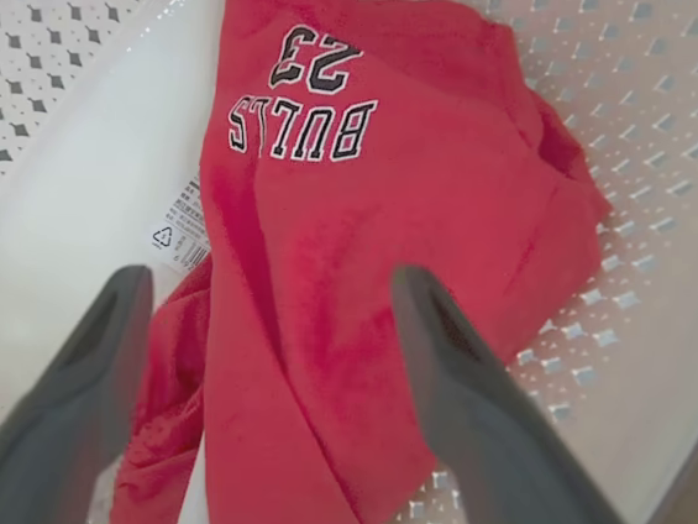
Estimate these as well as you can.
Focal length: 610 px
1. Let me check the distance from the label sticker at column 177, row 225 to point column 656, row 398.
192 mm
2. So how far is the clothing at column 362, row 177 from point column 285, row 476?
102 mm
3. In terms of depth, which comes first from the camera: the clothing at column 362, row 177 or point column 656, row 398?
point column 656, row 398
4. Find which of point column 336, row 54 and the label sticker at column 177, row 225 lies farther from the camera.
the label sticker at column 177, row 225
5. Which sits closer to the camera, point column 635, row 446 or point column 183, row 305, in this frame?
point column 635, row 446
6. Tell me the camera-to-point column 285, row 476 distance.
202 mm
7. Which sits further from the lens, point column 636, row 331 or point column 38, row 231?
point column 38, row 231
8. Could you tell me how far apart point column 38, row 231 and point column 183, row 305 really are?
77 mm
